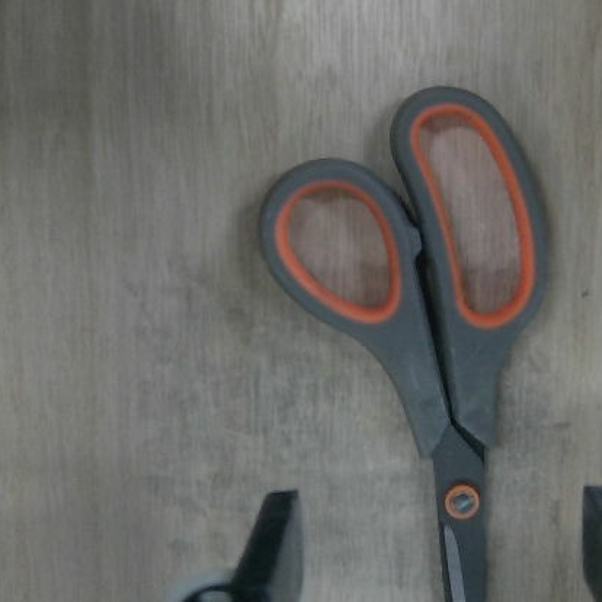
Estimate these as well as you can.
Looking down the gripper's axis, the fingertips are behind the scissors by 4.0 cm.
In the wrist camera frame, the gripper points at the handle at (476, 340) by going up.
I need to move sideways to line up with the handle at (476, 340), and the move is 1.3 cm to the right.
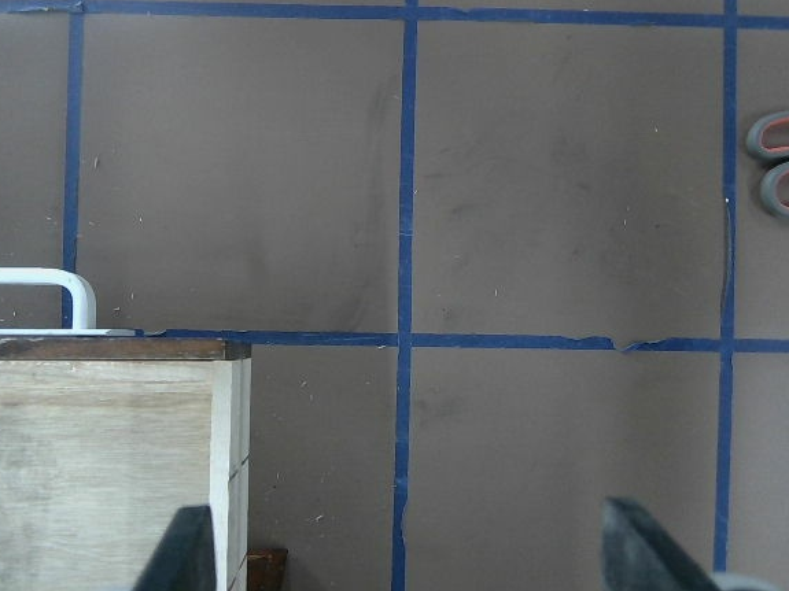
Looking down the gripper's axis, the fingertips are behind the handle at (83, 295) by 16.2 cm.
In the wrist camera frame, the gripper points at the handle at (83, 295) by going up.
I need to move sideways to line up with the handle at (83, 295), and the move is 15.0 cm to the left.
